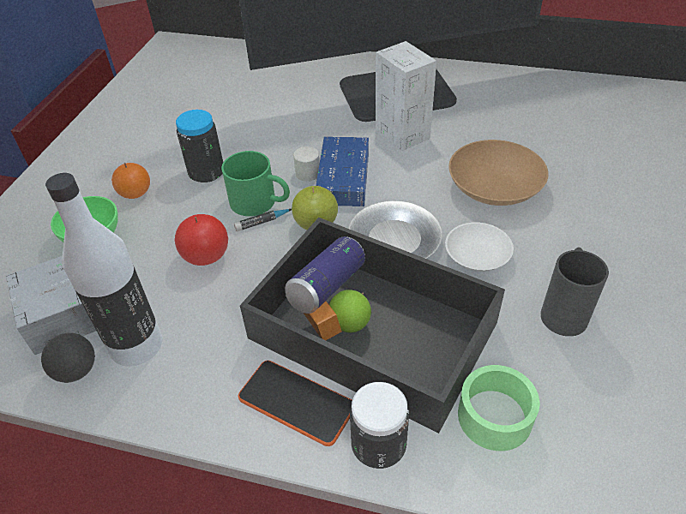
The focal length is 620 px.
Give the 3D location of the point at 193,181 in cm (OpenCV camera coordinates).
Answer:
(-27.6, -14.0, 114.5)

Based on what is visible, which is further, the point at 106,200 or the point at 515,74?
the point at 515,74

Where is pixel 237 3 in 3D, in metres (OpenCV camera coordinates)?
(-0.248, -0.593, 1.453)

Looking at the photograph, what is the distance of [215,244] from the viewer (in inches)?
37.52

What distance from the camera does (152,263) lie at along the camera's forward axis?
3.291ft

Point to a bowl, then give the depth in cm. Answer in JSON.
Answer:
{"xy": [498, 172], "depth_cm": 112.6}

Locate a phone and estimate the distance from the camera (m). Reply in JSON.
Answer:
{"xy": [297, 403], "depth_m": 0.809}

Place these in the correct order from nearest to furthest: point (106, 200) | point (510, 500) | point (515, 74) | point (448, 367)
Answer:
point (510, 500)
point (448, 367)
point (106, 200)
point (515, 74)

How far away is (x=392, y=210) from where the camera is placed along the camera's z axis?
3.459 ft

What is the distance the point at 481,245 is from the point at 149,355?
53.5cm

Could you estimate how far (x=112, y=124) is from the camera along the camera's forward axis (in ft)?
4.201

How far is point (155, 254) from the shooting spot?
1.018 m

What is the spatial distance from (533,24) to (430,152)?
0.378 meters

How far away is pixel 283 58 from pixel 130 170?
0.366 m

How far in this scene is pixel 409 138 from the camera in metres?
1.174

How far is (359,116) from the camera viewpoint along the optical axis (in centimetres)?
125.5

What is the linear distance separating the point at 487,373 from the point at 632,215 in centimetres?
45.2

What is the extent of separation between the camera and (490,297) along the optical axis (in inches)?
33.78

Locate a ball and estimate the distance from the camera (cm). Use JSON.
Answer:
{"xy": [68, 357], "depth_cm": 81.0}

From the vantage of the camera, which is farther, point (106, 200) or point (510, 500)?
point (106, 200)
